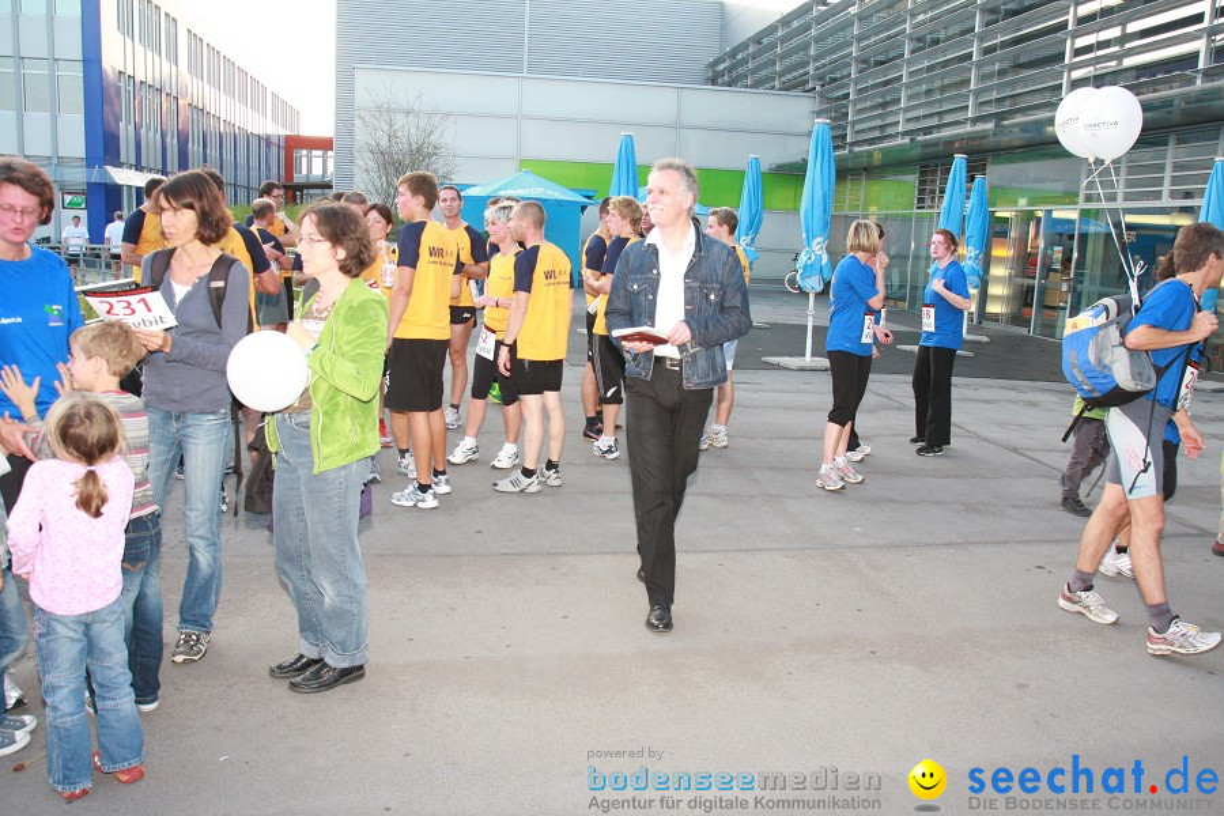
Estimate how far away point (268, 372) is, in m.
3.395
